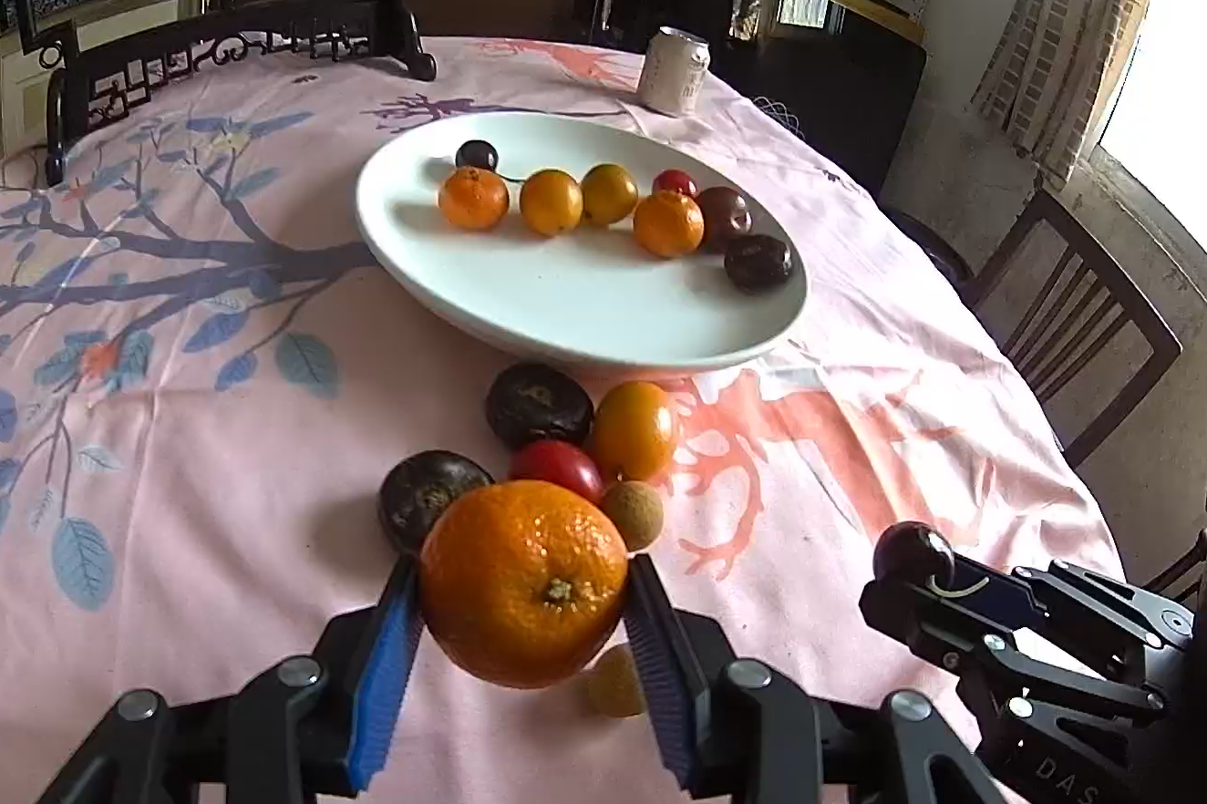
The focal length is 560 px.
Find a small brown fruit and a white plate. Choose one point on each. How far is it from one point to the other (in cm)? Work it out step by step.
Small brown fruit: pixel (635, 509), depth ~ 18.6 cm
White plate: pixel (584, 295), depth ~ 27.6 cm
Difference in the image plane ~ 9.3 cm
Depth difference = 27.6 - 18.6 = 9.0 cm
Straight-line distance = sqrt(difference in the image plane**2 + depth difference**2) = sqrt(9.3**2 + 9.0**2) = 12.9 cm
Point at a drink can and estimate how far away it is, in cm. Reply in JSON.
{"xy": [675, 60], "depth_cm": 45.9}
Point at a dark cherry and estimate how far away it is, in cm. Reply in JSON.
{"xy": [913, 554], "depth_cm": 14.1}
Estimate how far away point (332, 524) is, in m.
0.187
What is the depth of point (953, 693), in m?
0.163
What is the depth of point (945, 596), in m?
0.129
